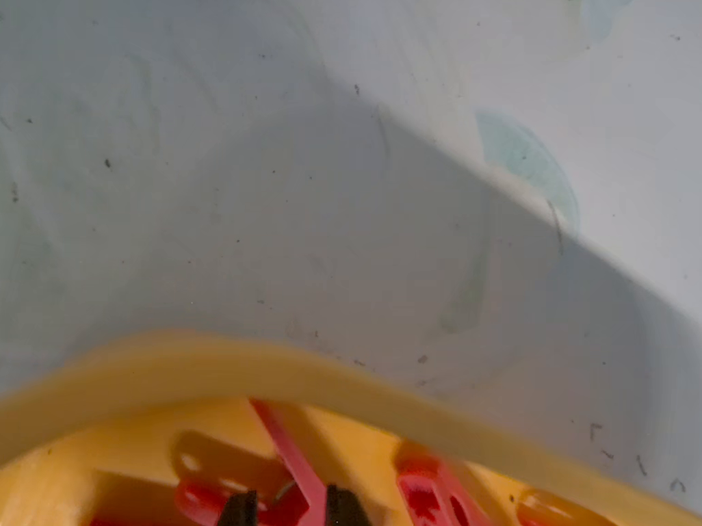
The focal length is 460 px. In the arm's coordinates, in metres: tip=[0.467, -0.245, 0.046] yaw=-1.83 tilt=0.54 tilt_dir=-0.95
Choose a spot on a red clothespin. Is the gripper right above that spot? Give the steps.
Red clothespin: pixel (289, 518)
Spot straight below the gripper: (258, 439)
Gap right in the picture ≈ 0.007 m
Gap up in the picture ≈ -0.020 m
Picture right, in the arm's axes = (cos(yaw), sin(yaw)) = (cos(-1.83), sin(-1.83)) = (-0.256, -0.967)
Picture up, in the arm's axes = (-sin(yaw), cos(yaw)) = (0.967, -0.256)
Move = gap right × picture right + gap up × picture up = 0.007 × (-0.256, -0.967) + (-0.020) × (0.967, -0.256) = (-0.021, -0.002) m
New position = tip + move = (0.467, -0.245) + (-0.021, -0.002) = (0.446, -0.247) m
Length of the move = √((-0.021)² + (-0.002)²) = 0.021 m
Lined up (within 0.02 m)? 0.021 ≥ 0.02, so no
